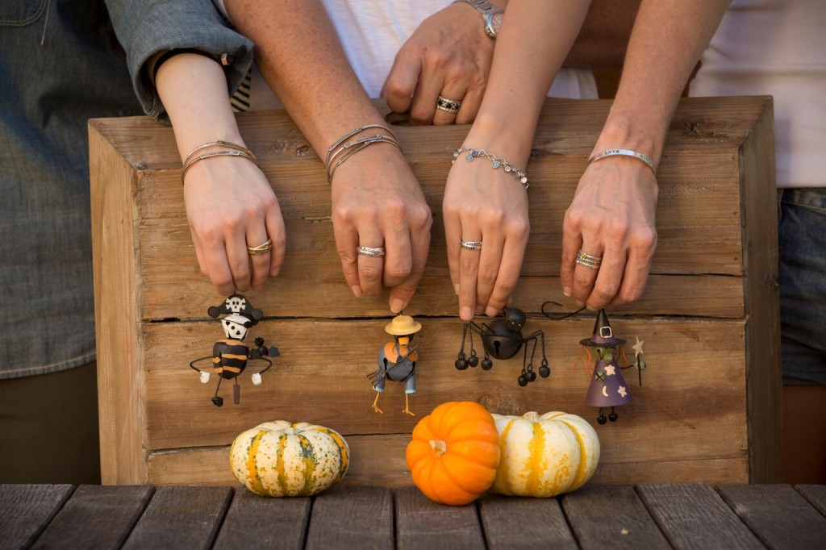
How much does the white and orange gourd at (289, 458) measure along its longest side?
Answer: 97 mm
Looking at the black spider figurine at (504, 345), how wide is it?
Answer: 74 mm
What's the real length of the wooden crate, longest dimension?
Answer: 611 mm
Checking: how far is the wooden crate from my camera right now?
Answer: 1074 mm
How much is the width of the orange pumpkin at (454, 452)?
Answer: 83 mm
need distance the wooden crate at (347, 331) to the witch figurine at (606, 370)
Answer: 233 mm
